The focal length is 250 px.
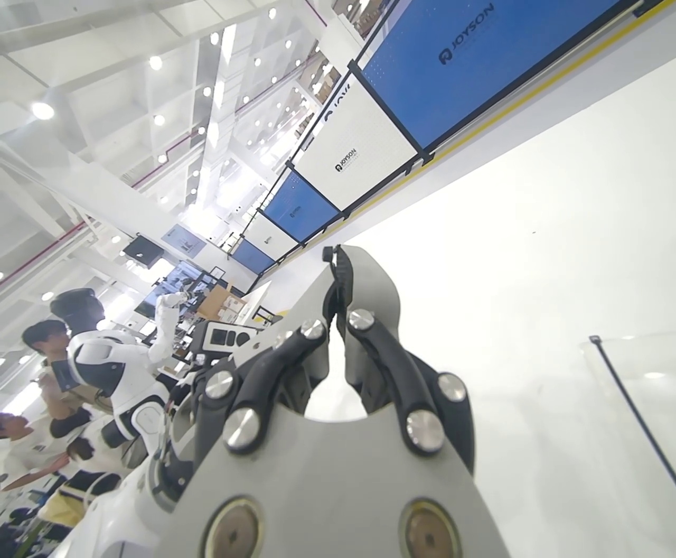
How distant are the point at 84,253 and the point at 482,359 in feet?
27.692

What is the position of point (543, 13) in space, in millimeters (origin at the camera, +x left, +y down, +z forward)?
(-1235, -1565, 1457)

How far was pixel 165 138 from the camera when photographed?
6.069 metres

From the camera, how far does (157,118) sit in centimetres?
550.7

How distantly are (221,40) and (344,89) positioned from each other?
5.636 m

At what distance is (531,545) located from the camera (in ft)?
0.470

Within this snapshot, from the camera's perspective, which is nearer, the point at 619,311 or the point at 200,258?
the point at 619,311

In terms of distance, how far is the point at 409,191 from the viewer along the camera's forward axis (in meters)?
2.142

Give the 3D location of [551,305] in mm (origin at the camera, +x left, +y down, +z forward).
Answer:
(-193, 35, 220)

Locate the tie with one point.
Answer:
(328,253)

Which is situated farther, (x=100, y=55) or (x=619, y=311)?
(x=100, y=55)

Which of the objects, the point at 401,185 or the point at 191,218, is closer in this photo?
the point at 401,185

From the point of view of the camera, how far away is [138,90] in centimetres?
504.3

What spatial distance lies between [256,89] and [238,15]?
1.498 m

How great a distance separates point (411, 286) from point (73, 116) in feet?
23.704

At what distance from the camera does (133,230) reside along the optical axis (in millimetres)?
4472

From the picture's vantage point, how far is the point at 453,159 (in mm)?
1886

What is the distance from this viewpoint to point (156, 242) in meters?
4.431
